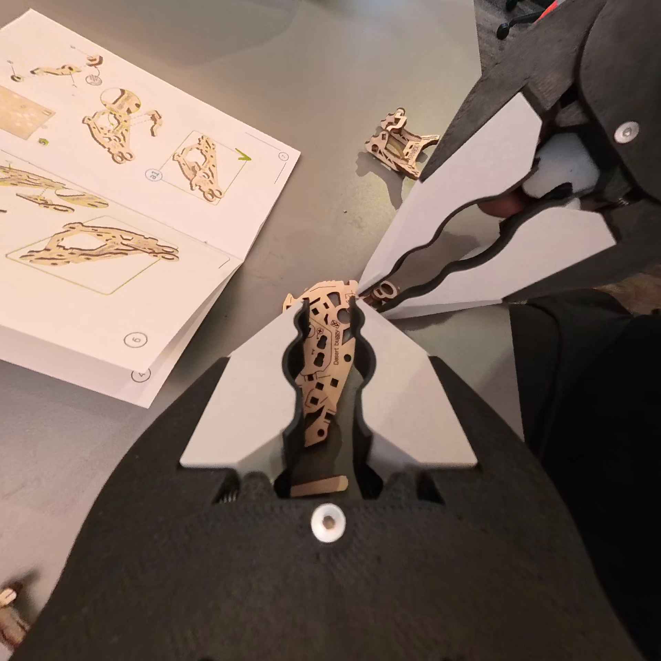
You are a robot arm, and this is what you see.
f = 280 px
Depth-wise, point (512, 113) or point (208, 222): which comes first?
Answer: Point (512, 113)
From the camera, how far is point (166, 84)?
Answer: 16.9 centimetres
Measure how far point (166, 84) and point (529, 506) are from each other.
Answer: 25.9 centimetres
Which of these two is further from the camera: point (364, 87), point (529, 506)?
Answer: Point (364, 87)
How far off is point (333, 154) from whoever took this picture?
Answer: 19.4 centimetres
